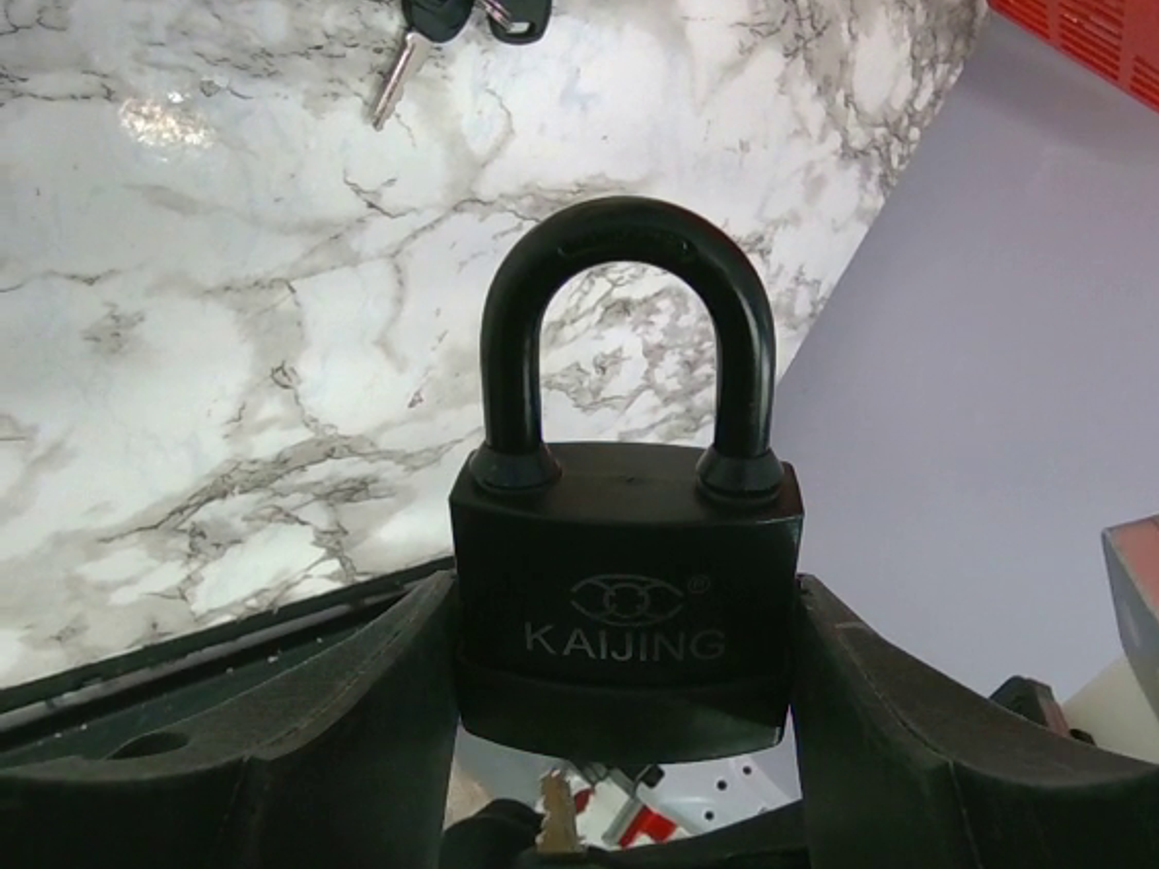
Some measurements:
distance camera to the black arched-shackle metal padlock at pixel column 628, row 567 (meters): 0.11
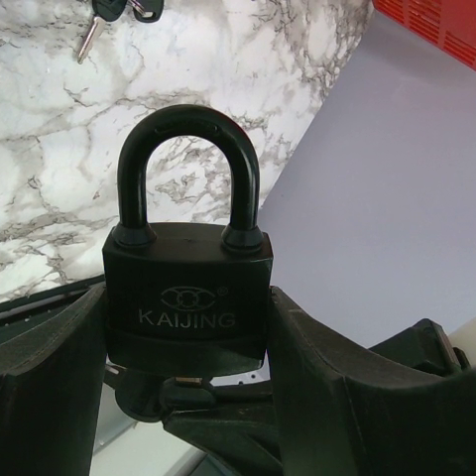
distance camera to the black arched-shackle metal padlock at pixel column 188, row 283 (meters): 0.12
